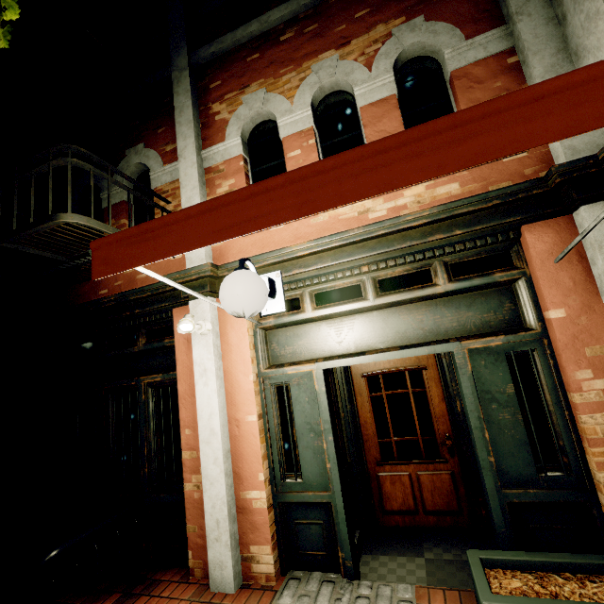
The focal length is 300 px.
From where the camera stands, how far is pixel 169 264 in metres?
4.10

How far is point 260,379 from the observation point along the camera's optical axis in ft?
11.7

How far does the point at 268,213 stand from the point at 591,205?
2.81 meters

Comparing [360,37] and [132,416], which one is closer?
[360,37]

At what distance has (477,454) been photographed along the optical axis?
283 cm

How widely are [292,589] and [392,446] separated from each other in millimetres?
1934

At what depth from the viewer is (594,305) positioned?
254cm

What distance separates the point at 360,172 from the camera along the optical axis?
1.29 m

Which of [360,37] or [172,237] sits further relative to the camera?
[360,37]

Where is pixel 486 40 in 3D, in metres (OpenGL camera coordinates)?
(1.90, 2.69, -3.10)

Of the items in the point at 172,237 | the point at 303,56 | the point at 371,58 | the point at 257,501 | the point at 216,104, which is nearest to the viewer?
the point at 172,237

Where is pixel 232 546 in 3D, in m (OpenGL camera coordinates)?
(-0.72, -2.55, -3.15)

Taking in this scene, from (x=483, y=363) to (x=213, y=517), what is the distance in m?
3.20

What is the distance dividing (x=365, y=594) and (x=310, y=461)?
3.88 feet

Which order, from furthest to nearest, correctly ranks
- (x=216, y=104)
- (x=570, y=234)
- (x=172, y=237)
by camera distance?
1. (x=216, y=104)
2. (x=570, y=234)
3. (x=172, y=237)

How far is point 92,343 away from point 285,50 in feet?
16.3

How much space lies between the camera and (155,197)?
171 inches

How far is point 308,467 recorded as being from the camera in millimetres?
3301

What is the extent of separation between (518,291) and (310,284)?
2.07 metres

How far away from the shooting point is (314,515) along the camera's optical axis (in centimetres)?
322

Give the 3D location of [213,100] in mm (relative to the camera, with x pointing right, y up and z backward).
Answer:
(-1241, 2833, -4246)

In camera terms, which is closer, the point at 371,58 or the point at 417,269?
the point at 417,269

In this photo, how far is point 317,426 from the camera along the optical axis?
10.9 ft
